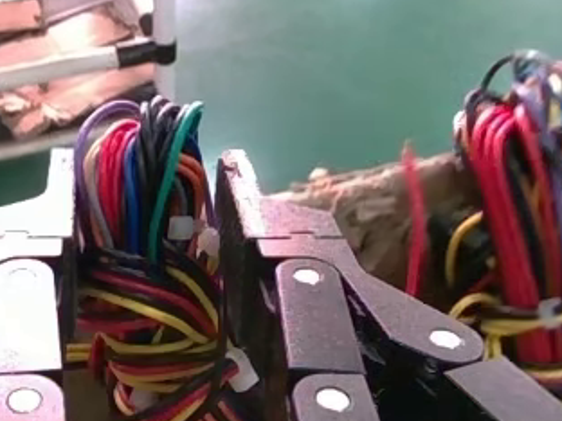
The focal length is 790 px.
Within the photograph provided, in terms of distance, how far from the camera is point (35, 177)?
3.077 feet

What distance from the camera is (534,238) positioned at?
0.195m

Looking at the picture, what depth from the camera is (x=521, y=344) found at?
0.204 m

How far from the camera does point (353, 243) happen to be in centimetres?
21.3

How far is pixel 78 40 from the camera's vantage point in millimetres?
1057

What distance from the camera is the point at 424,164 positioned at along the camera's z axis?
0.707 feet

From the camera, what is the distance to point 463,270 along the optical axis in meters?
0.214

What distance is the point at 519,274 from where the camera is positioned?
0.196 metres

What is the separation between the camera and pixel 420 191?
21.4 cm
